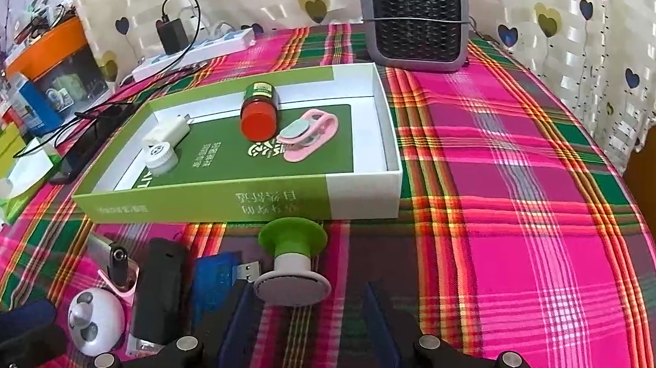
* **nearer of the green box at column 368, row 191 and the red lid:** The green box.
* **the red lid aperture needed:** 2.7 centimetres.
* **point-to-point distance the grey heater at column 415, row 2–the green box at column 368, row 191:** 22.8 centimetres.
